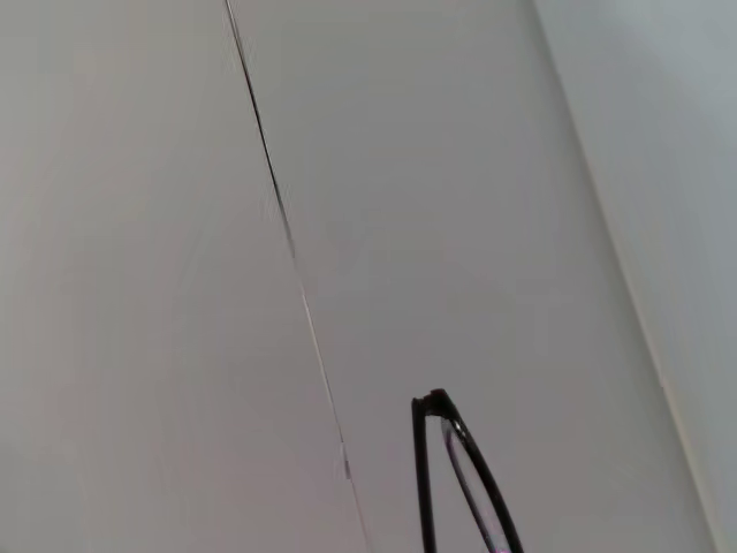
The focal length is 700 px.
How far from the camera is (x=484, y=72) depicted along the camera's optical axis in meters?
0.824

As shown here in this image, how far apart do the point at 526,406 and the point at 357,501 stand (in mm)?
213

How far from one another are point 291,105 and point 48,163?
0.261 m

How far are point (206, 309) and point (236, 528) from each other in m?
0.223

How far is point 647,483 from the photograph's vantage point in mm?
775

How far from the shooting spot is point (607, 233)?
0.807 metres

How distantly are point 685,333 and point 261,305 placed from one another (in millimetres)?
452

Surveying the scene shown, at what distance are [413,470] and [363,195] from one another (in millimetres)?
304

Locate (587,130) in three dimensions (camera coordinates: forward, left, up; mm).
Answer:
(811, -244, 171)

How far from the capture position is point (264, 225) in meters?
0.763

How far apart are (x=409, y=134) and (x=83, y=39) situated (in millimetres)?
366

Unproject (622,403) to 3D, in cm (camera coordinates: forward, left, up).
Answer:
(78.7, -27.6, -14.1)

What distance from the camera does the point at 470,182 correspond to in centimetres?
80.2

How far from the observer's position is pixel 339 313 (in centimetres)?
76.1

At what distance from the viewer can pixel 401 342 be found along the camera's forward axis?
2.510ft

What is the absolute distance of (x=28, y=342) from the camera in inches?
27.54

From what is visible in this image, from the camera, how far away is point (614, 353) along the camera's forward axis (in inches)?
31.32

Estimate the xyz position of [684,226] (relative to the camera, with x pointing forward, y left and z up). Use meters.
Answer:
(0.717, -0.314, 0.053)
